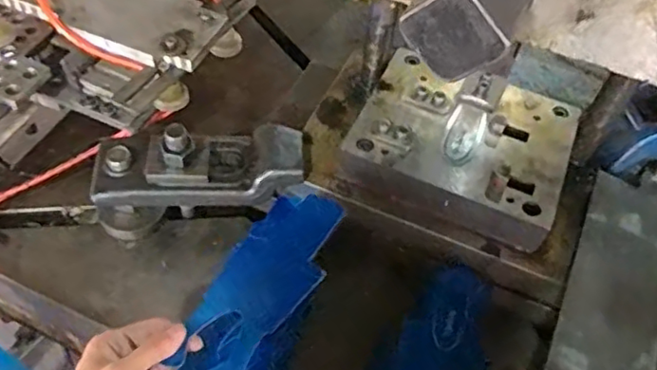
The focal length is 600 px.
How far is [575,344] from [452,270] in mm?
126

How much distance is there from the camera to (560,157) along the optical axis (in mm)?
566

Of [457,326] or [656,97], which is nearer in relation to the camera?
[457,326]

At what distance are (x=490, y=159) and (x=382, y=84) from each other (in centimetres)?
13.2

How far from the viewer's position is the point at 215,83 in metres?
0.798

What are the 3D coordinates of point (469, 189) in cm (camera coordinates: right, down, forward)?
(12.6, 0.4, 53.2)

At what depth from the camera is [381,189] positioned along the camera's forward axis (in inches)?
22.02

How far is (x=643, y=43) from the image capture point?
0.815 feet

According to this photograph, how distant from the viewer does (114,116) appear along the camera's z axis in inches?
23.08

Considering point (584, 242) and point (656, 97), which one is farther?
point (656, 97)

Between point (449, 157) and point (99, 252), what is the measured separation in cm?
35.5

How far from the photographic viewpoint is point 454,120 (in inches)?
22.66

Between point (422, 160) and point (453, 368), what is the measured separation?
18.5 cm

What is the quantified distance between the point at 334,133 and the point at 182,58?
18.0 centimetres

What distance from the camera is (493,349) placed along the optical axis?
577mm

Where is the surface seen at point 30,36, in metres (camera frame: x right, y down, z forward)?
(-0.299, -0.149, 0.598)

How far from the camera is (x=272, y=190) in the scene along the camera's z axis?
0.573 m

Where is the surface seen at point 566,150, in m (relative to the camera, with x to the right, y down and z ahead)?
(0.228, -0.033, 0.572)

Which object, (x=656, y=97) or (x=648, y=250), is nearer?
(x=648, y=250)

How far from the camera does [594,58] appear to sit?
26.2 centimetres

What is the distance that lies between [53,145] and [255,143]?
0.826ft
